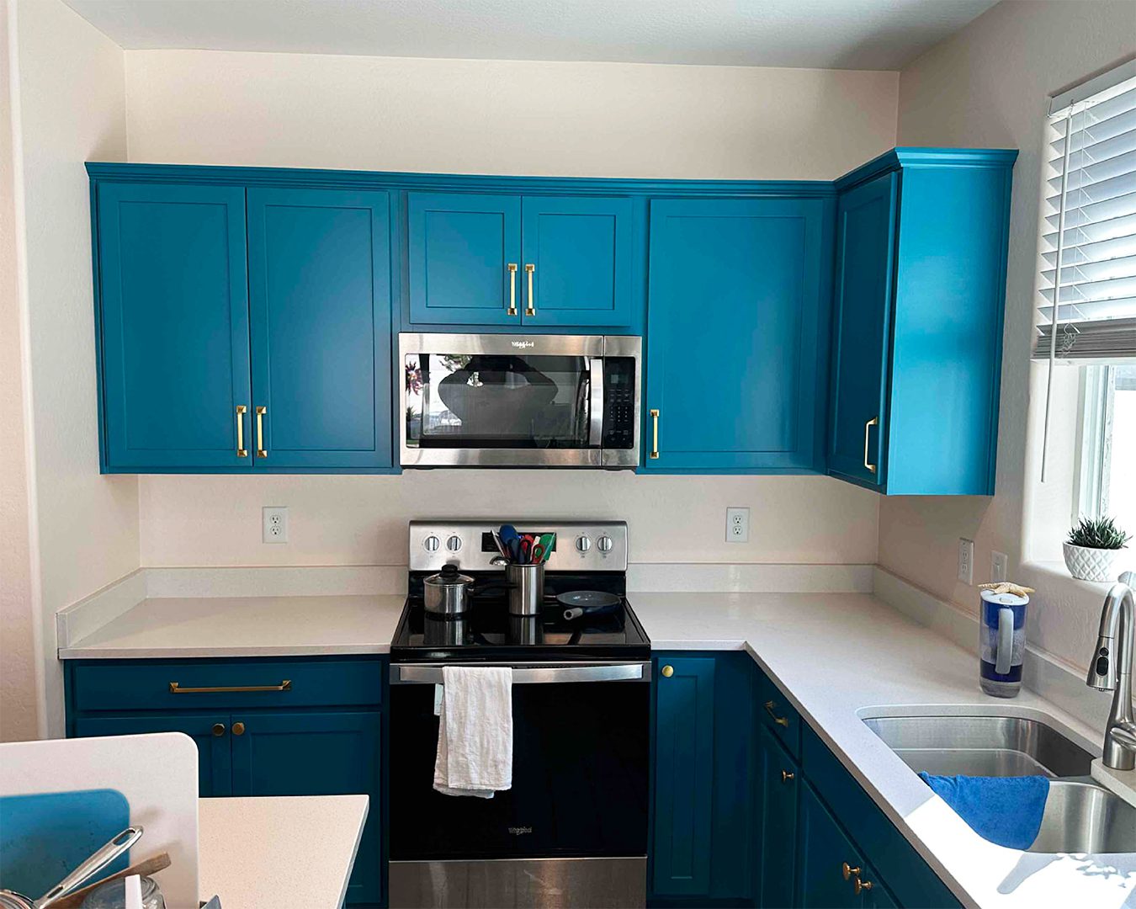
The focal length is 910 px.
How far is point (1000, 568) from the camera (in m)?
2.34
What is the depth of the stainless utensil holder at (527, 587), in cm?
270.7
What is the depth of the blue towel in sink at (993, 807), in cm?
166.5
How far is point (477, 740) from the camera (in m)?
2.39
